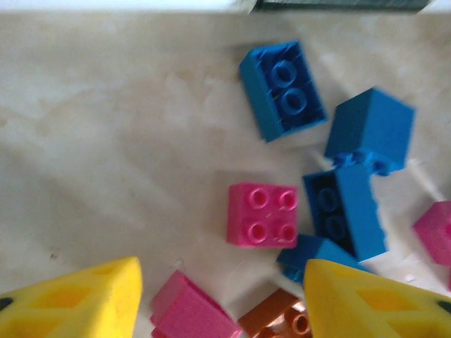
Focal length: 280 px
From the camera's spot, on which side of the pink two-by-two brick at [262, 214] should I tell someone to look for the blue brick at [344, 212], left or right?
right

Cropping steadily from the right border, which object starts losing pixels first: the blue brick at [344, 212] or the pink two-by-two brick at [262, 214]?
the blue brick

